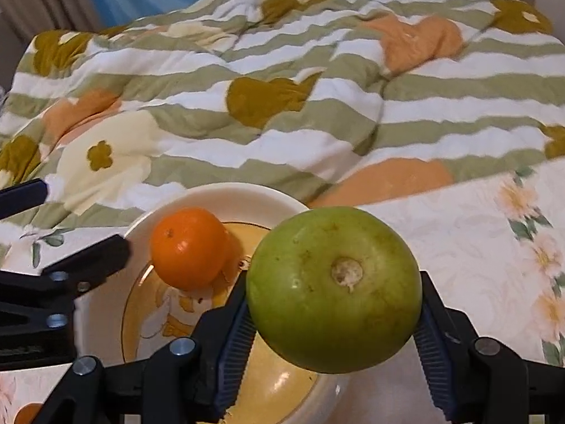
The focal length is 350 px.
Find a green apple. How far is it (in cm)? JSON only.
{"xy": [334, 287], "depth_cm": 8.3}
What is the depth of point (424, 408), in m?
0.173
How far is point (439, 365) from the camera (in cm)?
7.3
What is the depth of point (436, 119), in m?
0.572
